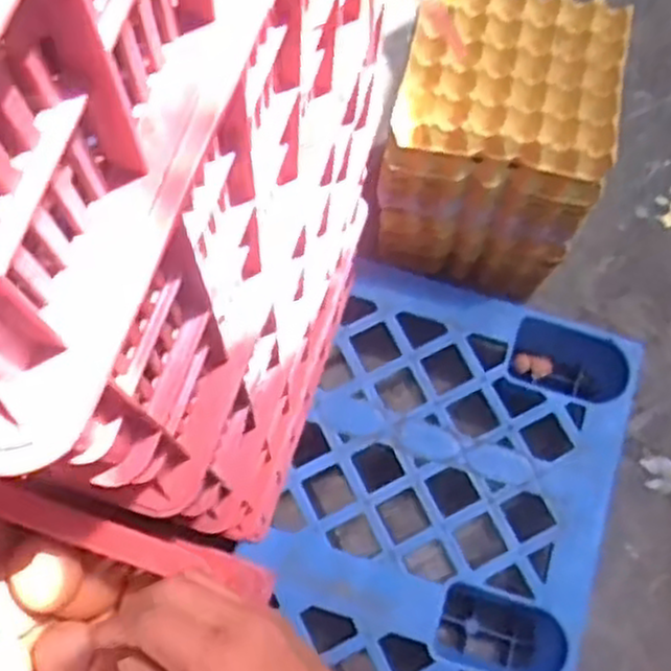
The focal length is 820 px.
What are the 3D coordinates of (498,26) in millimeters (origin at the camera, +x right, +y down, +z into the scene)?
(229, -435, 1144)

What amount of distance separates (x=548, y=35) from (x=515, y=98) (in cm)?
12.2

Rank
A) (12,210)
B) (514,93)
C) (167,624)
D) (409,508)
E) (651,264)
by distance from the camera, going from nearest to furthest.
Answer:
1. (12,210)
2. (167,624)
3. (514,93)
4. (409,508)
5. (651,264)

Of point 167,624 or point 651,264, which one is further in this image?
point 651,264

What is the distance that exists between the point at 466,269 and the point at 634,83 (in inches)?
24.68

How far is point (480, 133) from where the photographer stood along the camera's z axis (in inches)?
42.53

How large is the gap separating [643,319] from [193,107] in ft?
4.504

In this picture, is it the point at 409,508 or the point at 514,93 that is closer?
the point at 514,93

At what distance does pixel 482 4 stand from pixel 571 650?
3.101 ft

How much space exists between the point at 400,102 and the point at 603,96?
0.276 meters

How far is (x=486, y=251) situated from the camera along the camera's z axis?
53.12 inches

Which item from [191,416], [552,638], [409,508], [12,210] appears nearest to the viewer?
[12,210]

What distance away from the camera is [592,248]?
5.432ft

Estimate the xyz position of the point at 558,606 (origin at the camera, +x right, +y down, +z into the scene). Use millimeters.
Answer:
(333, 404, 1229)

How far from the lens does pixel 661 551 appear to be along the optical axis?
1.375m

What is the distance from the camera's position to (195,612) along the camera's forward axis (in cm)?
39.4

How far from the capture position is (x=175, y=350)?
395mm

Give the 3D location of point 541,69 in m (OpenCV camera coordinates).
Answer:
(0.285, -0.367, 1.120)

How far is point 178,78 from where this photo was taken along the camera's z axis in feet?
0.914

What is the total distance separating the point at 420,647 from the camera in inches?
47.33

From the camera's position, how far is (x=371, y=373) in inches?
52.32

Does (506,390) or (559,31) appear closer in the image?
(559,31)

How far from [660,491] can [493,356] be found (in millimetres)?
391
